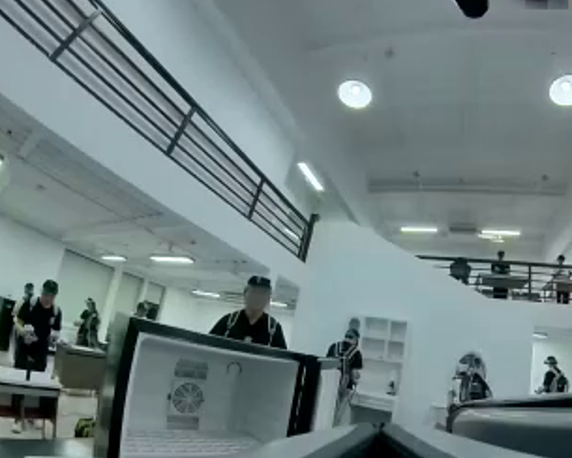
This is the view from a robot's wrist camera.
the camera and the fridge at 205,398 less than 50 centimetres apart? no
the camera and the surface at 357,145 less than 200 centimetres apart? no
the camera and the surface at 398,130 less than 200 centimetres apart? no
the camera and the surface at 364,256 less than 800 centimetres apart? yes
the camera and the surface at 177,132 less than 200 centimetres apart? no
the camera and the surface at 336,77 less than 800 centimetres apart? yes
